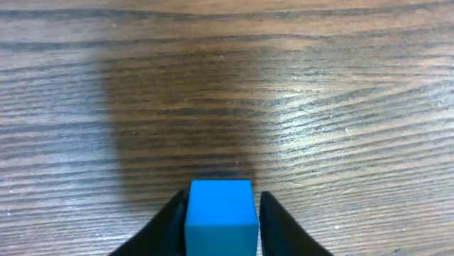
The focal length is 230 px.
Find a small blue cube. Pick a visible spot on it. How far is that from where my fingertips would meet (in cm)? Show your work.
Where the fingertips would meet: at (226, 202), depth ≈ 9.9 cm
Small blue cube: at (221, 225), depth ≈ 7.5 cm
Ahead = object depth − fingertip depth = 7.5 − 9.9 = -2.4 cm
Right of the fingertips ≈ -0.2 cm
Down from the fingertips ≈ 0.0 cm
Straight-line distance = √(ahead² + right² + down²) = √((-2.4)² + (-0.2)² + 0.0²) = 2.4 cm
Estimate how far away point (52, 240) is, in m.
0.110
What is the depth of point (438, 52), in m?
0.087
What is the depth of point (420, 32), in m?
0.085
